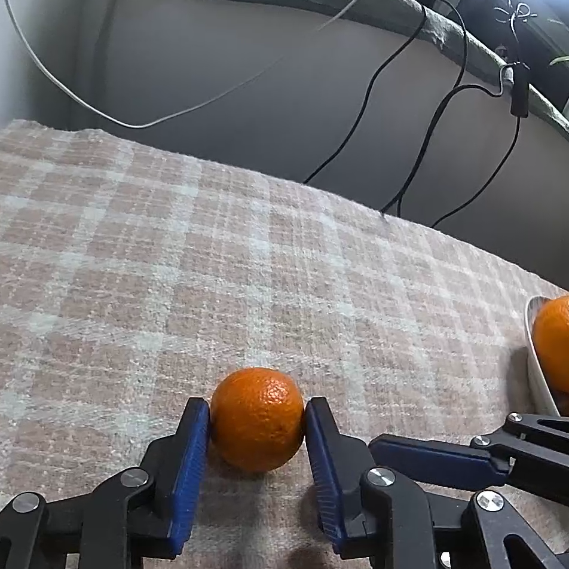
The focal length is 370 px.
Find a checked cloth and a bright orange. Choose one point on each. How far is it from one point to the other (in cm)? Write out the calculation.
Checked cloth: at (86, 275), depth ~ 15.9 cm
Bright orange: at (257, 420), depth ~ 11.3 cm
Difference across the image ~ 9.6 cm
Depth difference = 15.9 - 11.3 = 4.6 cm
Straight-line distance = sqrt(difference across the image**2 + depth difference**2) = sqrt(9.6**2 + 4.6**2) = 10.6 cm
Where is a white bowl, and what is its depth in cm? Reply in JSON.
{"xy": [538, 377], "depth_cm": 18.3}
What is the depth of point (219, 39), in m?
0.296
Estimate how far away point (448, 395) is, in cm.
18.9
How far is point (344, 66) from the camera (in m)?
0.317
